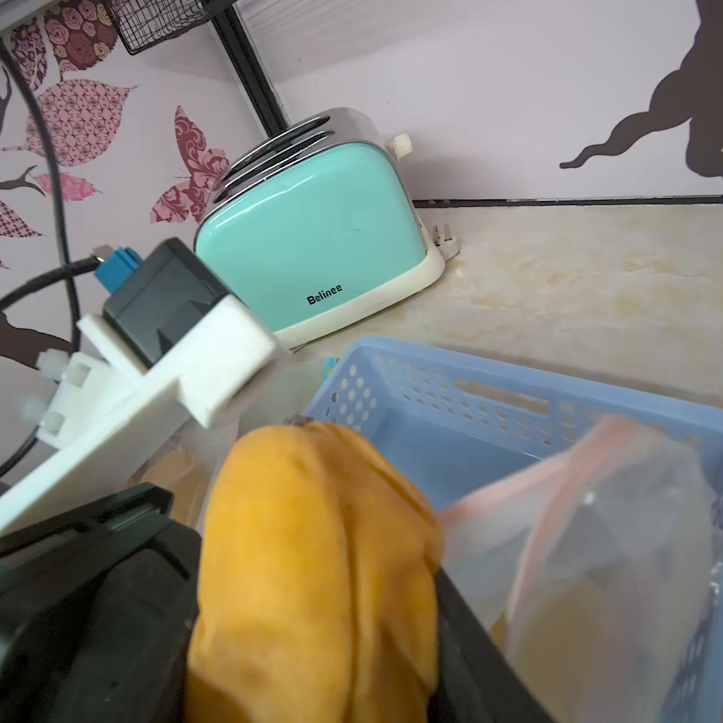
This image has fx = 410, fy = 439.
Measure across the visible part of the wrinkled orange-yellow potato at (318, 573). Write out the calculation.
Real span ≈ 4.3 cm
Edges: (199, 569), (433, 578)
Apparent span = √((433 − 199)² + (578 − 569)²) = 234 px
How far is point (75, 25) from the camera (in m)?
0.53
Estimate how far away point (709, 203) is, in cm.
39.2
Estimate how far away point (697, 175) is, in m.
0.42
